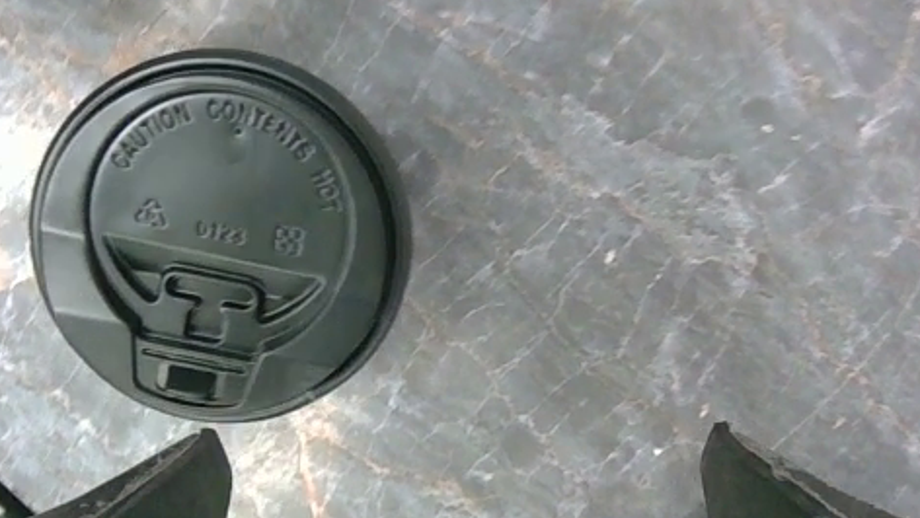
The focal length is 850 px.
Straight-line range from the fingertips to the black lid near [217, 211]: 3 in.
